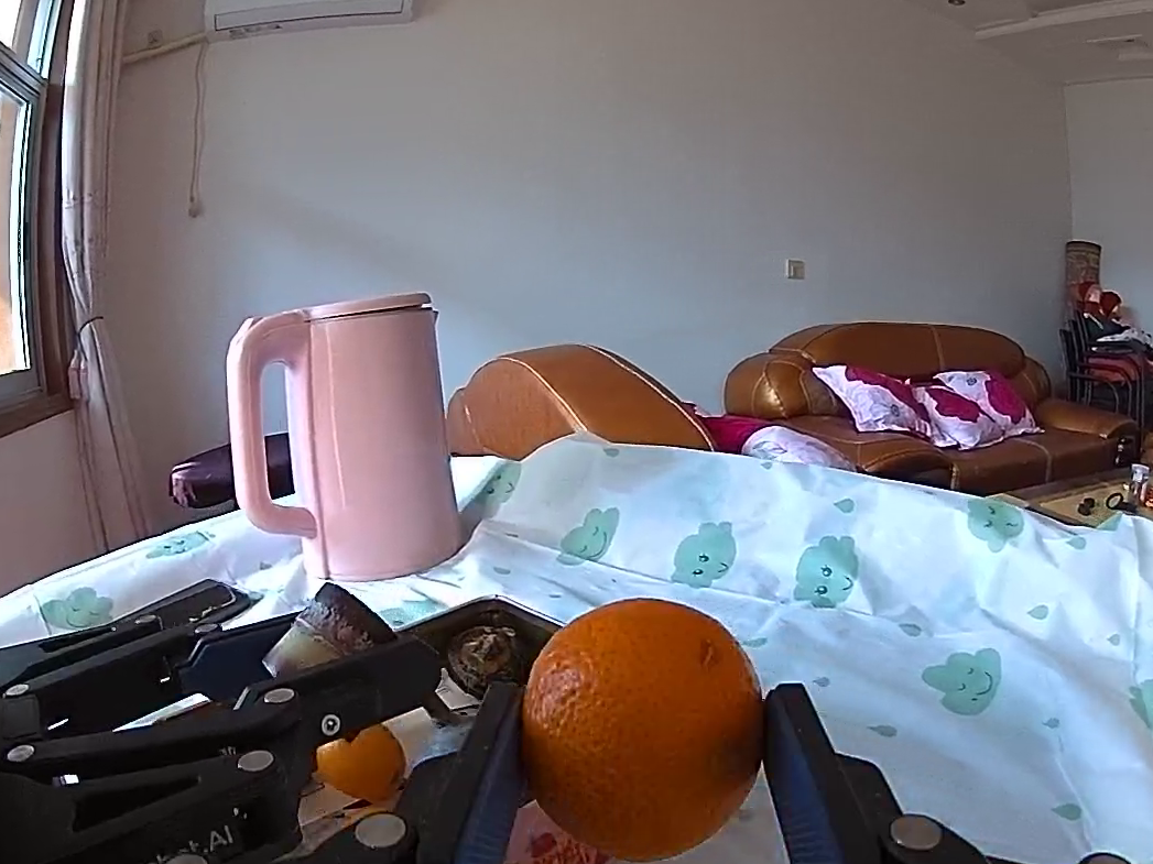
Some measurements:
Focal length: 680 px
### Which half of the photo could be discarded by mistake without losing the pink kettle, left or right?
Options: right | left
right

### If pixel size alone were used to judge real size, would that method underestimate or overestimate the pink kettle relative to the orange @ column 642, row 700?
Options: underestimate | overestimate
underestimate

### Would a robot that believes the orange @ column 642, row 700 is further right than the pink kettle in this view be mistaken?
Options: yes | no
no

